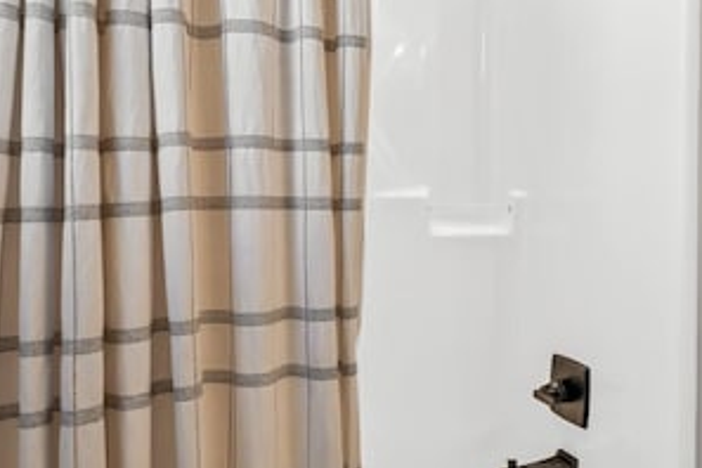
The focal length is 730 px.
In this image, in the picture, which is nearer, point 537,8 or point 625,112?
point 625,112

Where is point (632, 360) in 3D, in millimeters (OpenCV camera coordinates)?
(609, 277, 1502)

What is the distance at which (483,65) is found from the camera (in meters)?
2.10

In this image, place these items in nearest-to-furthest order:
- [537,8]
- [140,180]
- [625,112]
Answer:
[140,180] < [625,112] < [537,8]

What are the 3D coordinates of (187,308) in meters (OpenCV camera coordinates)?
(-0.20, 0.10, 1.03)

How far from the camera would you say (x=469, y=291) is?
2.12 m

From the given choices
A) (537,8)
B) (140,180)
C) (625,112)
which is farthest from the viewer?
(537,8)

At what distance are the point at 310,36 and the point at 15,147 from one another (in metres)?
0.40

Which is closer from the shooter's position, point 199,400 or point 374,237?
point 199,400

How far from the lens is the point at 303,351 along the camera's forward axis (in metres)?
1.12

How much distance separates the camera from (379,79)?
6.66 feet

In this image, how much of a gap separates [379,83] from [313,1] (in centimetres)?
96

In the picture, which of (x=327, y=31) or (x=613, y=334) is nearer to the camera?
(x=327, y=31)

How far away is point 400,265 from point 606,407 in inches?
28.0

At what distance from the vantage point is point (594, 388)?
1.65 meters

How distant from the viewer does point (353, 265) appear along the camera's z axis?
113 centimetres

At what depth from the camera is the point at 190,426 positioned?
1039 millimetres

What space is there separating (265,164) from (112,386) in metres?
0.35

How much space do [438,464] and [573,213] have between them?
84 centimetres

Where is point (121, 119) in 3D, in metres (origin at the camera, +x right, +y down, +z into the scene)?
(-0.28, -0.15, 1.02)

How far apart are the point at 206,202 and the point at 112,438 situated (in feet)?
1.09

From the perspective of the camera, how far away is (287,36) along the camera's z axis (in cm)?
111

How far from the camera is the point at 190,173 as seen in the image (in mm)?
1040
